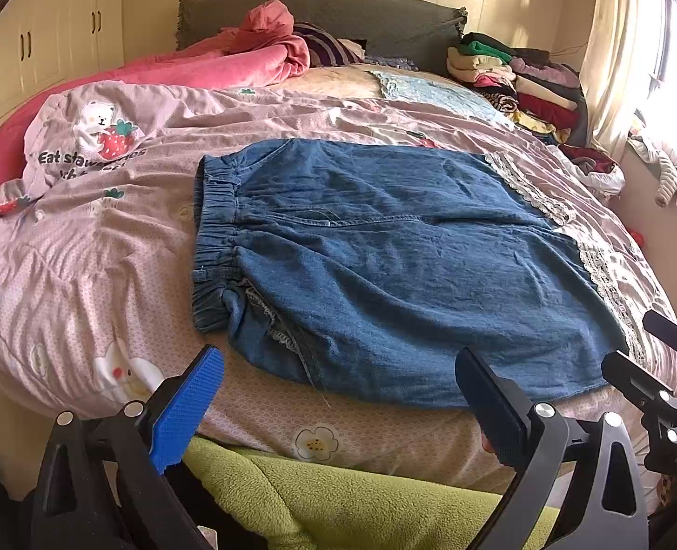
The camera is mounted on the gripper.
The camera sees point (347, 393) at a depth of 170 mm.
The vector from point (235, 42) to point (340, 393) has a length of 1395 mm.
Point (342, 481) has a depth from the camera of 135 mm.
